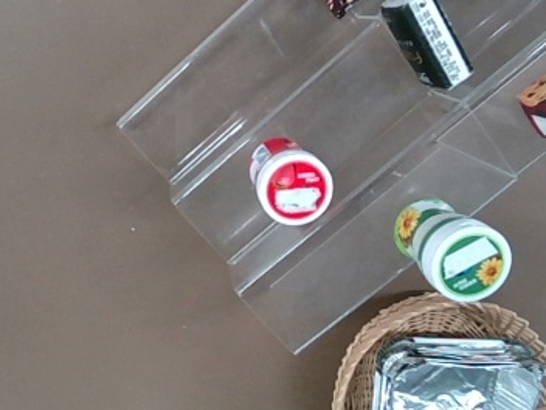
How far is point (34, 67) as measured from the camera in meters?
0.546

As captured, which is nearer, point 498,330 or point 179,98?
point 179,98

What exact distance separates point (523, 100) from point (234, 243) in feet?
0.920

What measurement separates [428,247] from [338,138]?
219 millimetres

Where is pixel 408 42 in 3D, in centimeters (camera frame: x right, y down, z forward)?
(9.9, -11.9, 47.1)

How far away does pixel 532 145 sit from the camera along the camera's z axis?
558mm

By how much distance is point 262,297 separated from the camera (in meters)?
0.598

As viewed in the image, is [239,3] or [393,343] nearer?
[239,3]

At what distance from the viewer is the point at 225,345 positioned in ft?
2.138

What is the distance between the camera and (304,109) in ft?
1.943

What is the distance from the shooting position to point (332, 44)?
1.903 feet

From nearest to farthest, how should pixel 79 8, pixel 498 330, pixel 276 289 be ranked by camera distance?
1. pixel 79 8
2. pixel 276 289
3. pixel 498 330

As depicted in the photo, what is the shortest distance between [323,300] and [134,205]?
0.203 m

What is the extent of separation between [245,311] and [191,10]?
30.4 cm

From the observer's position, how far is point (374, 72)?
0.595 metres

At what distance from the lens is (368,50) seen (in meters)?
0.586

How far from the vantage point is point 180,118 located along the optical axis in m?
0.578

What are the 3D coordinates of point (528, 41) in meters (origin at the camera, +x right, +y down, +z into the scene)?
(0.225, -0.145, 0.583)

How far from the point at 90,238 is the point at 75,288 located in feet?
0.187

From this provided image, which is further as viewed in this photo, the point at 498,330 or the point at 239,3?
the point at 498,330

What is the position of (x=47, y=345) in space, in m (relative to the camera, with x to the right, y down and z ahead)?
(-0.237, 0.148, 0.624)

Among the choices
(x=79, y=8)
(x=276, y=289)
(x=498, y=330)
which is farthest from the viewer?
(x=498, y=330)

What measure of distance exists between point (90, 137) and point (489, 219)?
404mm
